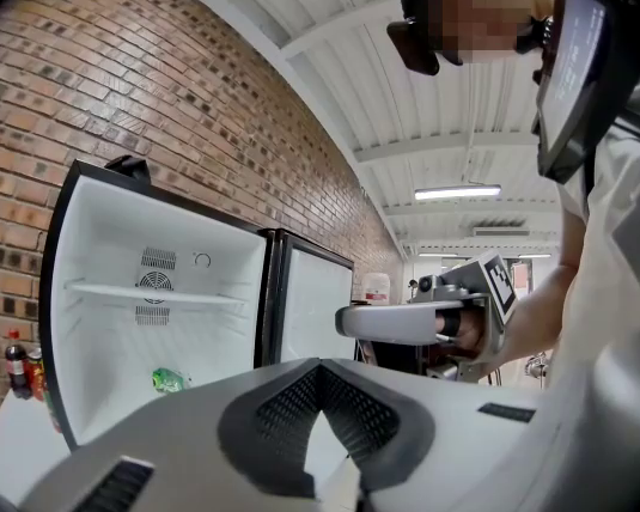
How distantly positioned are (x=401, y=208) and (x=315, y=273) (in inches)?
131.80

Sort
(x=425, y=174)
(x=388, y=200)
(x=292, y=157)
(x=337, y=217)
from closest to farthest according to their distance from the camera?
1. (x=292, y=157)
2. (x=337, y=217)
3. (x=425, y=174)
4. (x=388, y=200)

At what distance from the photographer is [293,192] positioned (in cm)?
107.2

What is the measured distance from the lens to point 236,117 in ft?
2.255

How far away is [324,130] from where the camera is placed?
4.586ft

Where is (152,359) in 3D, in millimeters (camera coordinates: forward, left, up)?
(316, 433, -263)

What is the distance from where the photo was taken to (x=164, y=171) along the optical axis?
0.465m

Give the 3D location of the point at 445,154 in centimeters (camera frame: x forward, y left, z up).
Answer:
(188.5, -158.8, 129.5)

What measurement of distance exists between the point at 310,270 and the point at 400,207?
337.6cm

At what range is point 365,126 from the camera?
1767 millimetres

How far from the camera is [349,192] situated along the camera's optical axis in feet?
6.108

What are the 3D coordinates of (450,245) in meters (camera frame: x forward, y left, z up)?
(3.520, -2.868, 0.254)

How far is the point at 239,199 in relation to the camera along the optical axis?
29.27 inches

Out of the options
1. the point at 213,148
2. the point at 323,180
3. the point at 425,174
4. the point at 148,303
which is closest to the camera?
the point at 148,303

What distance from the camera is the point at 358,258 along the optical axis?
6.822 feet

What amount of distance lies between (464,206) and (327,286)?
353.8 centimetres

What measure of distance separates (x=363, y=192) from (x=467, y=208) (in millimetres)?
2143

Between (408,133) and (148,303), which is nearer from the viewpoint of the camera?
(148,303)

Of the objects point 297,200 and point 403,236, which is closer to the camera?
point 297,200

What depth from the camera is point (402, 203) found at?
3314 millimetres

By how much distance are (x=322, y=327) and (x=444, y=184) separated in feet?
10.051

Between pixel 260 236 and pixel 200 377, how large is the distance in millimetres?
445

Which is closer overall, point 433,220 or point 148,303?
point 148,303
